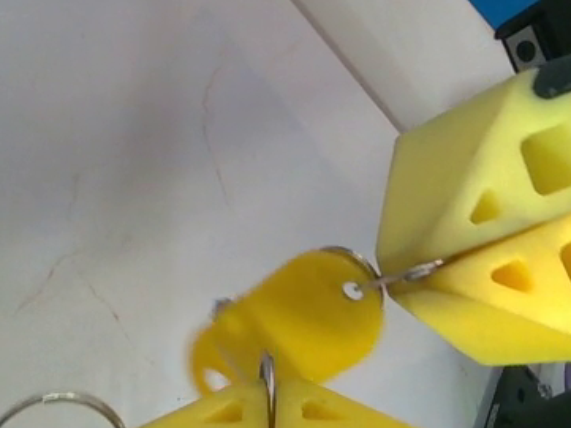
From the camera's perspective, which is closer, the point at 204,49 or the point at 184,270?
the point at 184,270

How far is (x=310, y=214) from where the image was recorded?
1.450ft

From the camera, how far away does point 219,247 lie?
0.354m

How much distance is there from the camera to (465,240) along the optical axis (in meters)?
0.098

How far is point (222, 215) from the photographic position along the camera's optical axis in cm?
37.2

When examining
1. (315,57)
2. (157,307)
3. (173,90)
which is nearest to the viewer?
(157,307)

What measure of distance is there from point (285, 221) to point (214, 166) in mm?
61

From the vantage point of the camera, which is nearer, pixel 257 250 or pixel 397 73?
pixel 257 250

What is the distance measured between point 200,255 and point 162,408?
0.308 feet

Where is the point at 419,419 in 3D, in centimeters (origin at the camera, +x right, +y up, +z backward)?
(8.3, -12.7, -39.4)

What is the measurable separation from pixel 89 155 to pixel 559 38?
241mm

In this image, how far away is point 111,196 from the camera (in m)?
0.318

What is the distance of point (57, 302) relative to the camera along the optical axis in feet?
0.861

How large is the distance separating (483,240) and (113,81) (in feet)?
1.043

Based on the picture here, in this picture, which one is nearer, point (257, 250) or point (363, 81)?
point (257, 250)

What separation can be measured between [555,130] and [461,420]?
36.2 centimetres

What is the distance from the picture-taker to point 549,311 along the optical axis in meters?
0.098

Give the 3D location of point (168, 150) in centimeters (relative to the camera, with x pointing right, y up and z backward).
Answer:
(-7.1, 3.8, -37.3)

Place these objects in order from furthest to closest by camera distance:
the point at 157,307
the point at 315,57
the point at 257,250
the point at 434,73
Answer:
the point at 434,73
the point at 315,57
the point at 257,250
the point at 157,307

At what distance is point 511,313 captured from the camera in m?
0.098

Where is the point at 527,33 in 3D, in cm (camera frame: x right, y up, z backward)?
(6.5, 4.8, -16.6)

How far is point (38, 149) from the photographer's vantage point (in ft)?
0.991

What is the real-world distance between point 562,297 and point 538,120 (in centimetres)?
2.9
